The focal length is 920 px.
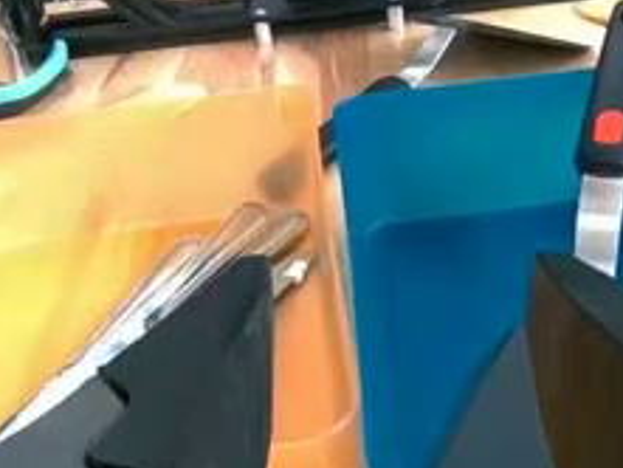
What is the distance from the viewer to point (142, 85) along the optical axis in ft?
2.208

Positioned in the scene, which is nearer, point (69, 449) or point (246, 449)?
point (69, 449)

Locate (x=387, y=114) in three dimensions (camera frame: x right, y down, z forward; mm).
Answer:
(36, -58, 435)

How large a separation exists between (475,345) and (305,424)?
0.076m

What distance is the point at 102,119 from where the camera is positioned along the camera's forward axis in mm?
435

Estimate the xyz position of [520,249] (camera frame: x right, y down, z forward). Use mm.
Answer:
(96, 6, 426)

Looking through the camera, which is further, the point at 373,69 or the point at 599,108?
the point at 373,69

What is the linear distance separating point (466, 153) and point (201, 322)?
0.371 meters

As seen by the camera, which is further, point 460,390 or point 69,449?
point 460,390

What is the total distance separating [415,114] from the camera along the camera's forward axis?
436 millimetres

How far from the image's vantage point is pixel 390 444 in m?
0.333

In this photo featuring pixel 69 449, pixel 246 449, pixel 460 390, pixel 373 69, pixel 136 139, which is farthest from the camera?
pixel 373 69

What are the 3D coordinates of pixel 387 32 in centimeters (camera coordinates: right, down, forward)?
(6.0, -15.8, 70.8)

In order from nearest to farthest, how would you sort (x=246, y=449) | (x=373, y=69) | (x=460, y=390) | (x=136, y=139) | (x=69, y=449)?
(x=69, y=449)
(x=246, y=449)
(x=460, y=390)
(x=136, y=139)
(x=373, y=69)

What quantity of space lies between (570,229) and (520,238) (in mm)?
24

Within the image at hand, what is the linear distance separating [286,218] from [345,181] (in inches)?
1.29

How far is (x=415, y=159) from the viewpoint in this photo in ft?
1.465

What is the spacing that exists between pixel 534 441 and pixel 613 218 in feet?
0.322

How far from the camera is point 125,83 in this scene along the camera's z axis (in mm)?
683

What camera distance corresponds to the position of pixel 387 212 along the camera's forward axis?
1.509ft

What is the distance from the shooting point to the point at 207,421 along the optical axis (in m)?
0.073

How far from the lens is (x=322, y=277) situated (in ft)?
1.357

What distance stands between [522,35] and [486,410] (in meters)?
0.379
